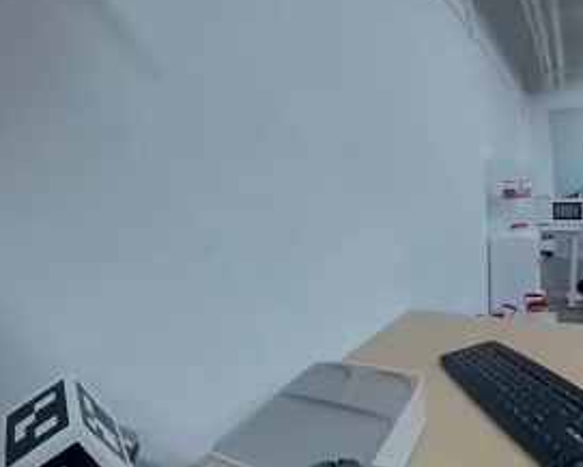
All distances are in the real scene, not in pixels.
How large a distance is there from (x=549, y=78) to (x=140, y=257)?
16.685 ft

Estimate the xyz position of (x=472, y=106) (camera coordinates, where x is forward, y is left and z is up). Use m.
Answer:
(1.618, -0.953, 0.735)

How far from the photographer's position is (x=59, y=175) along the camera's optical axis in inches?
14.39

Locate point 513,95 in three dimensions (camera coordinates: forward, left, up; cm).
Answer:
(281.6, -214.1, 149.1)

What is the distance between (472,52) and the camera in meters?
1.73

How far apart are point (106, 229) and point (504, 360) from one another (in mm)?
679

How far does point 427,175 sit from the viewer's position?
1102mm

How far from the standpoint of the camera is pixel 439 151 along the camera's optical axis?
1.21 metres

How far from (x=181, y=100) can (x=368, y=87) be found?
560mm

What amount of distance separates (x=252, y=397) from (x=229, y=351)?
0.329 ft

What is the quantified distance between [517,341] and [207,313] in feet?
2.12

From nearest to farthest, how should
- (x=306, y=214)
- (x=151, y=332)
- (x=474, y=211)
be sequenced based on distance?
(x=151, y=332) → (x=306, y=214) → (x=474, y=211)

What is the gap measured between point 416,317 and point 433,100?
868 millimetres

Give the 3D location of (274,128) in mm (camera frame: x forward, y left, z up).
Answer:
(616, 34, 196)

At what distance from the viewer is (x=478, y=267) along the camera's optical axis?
156.5 cm

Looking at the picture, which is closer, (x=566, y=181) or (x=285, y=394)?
(x=285, y=394)

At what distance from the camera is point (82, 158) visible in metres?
0.39

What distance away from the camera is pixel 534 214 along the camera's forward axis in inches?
63.62

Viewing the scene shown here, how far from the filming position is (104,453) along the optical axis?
0.501 feet

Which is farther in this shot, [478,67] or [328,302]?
[478,67]

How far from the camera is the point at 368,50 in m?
0.88

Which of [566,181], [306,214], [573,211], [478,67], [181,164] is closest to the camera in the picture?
[181,164]

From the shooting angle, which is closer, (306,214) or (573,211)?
(306,214)
